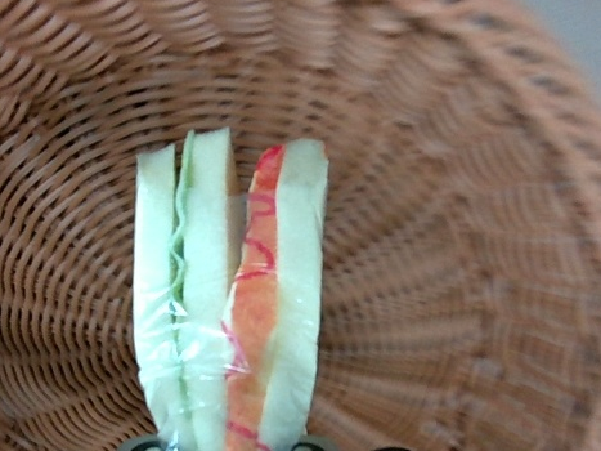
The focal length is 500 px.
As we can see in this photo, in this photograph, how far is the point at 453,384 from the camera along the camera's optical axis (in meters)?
0.216

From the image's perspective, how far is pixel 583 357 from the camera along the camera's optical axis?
17.2 centimetres

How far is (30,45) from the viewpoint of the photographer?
15.2cm

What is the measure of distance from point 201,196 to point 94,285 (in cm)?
9.9

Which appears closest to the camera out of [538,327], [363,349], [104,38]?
[104,38]

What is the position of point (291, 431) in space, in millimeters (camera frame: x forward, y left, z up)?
(123, 2, -52)

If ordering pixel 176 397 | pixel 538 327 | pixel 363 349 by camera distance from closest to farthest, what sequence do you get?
pixel 176 397, pixel 538 327, pixel 363 349

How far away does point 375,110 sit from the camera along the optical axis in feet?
0.591

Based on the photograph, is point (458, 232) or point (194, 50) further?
point (458, 232)

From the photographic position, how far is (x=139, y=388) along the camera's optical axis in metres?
0.212

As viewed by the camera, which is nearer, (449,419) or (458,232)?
(458,232)

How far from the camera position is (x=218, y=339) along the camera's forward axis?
11.6cm

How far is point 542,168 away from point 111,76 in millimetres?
144

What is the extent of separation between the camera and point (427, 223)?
19.5 cm

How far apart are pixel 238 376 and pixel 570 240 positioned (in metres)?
0.113

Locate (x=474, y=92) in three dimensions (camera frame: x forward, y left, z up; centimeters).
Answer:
(14.8, -4.9, 3.8)

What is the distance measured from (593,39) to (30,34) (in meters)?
0.190

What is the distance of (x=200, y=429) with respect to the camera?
11.2 cm

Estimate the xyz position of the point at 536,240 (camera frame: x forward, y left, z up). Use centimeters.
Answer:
(17.2, -7.9, -0.5)

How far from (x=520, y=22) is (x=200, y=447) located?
0.429 feet

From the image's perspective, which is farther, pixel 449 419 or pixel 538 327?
pixel 449 419

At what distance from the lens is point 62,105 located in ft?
0.585
